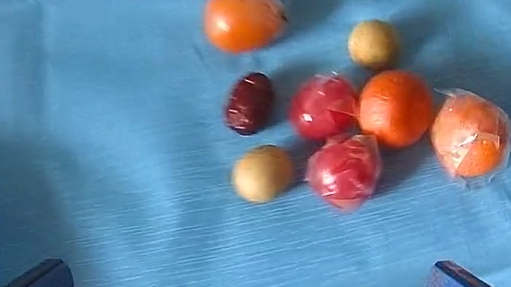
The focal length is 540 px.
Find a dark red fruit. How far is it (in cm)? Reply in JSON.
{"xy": [250, 104], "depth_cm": 26.1}
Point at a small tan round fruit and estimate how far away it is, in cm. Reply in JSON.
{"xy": [262, 172], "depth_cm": 24.4}
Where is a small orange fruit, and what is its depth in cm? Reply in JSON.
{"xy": [472, 130], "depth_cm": 22.4}
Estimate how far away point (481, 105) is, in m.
0.228
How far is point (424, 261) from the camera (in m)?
0.233
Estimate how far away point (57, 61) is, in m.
0.303
